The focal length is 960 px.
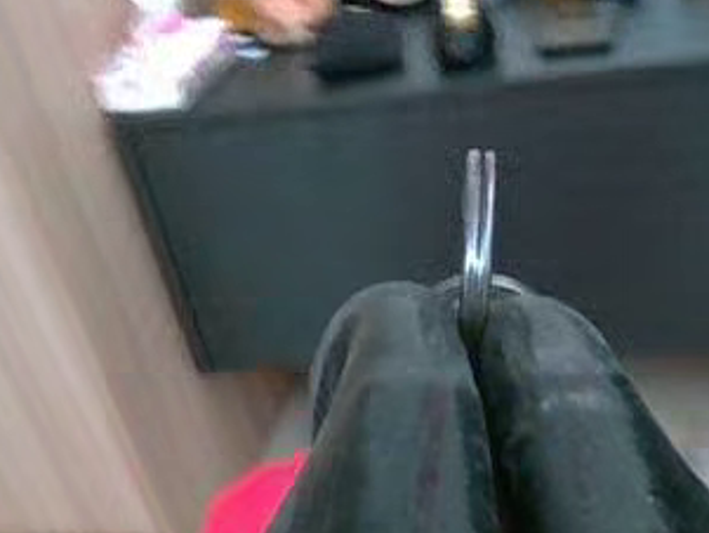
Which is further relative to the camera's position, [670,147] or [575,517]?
[670,147]

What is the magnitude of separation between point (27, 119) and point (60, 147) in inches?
2.05

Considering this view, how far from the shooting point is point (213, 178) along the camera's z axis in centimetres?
104.2

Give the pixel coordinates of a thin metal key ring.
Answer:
(479,232)

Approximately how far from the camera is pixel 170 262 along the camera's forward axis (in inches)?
43.80

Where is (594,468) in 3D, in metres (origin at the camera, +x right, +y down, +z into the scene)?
(0.016, 0.014, 0.063)

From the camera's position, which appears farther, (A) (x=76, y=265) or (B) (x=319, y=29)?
(B) (x=319, y=29)

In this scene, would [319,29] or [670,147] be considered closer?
[670,147]

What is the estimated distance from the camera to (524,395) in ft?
0.235

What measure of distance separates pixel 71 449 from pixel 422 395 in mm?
1079

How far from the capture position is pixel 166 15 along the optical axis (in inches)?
41.95

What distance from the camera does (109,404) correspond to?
40.27 inches

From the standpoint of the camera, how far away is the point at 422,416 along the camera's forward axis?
0.065 metres

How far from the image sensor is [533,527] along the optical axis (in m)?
0.061

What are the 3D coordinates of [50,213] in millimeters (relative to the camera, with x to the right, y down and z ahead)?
(-301, -51, 948)

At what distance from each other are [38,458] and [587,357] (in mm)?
1114

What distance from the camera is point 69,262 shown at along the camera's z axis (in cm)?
96.8

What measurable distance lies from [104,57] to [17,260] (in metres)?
0.250
